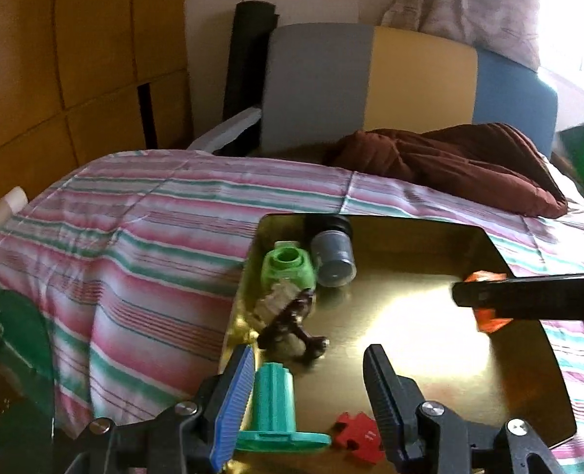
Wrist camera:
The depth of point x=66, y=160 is 746 millimetres.
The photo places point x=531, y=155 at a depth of 502 millimetres.
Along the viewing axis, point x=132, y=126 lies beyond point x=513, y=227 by 589 millimetres.
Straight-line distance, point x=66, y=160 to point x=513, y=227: 1190 millimetres.
